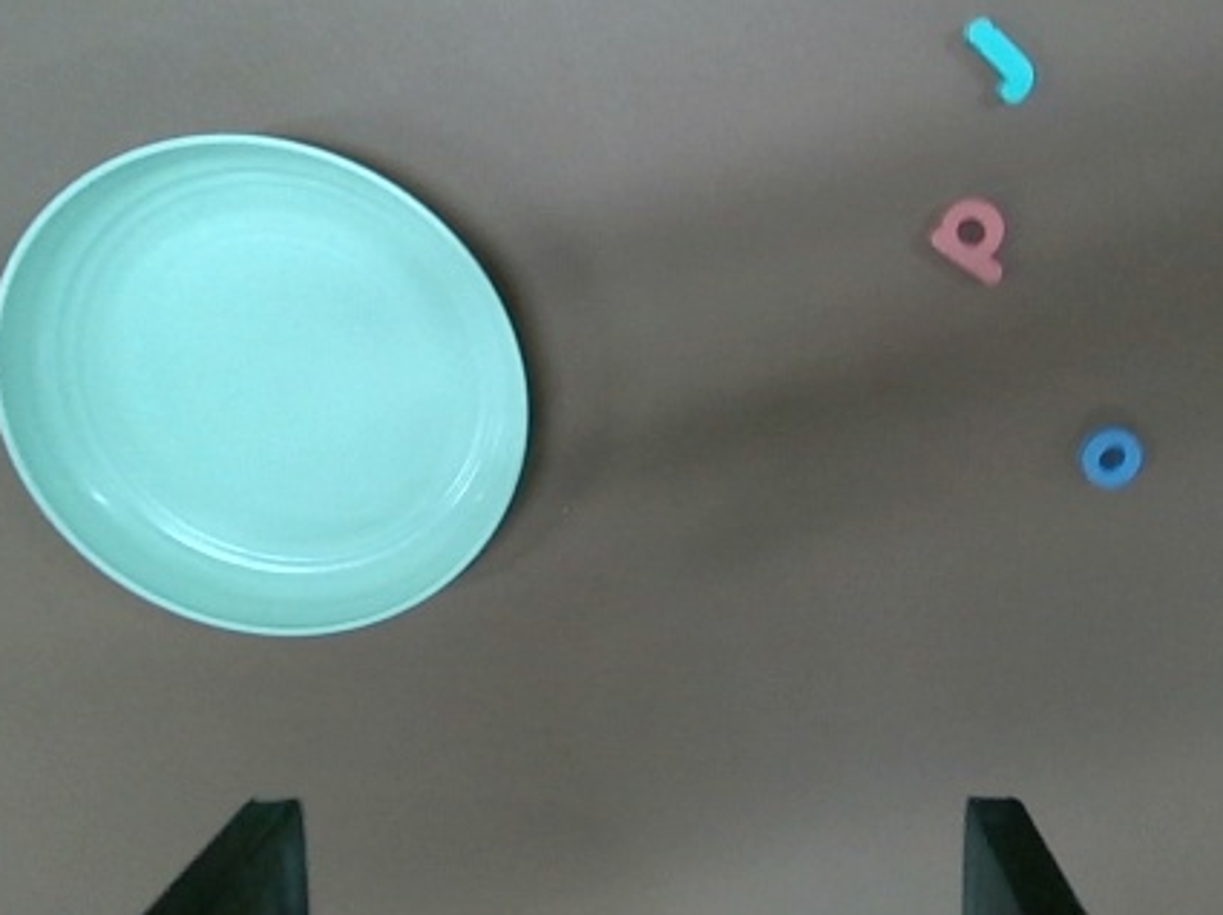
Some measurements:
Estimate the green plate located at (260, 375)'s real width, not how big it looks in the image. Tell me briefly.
About 196 millimeters across.
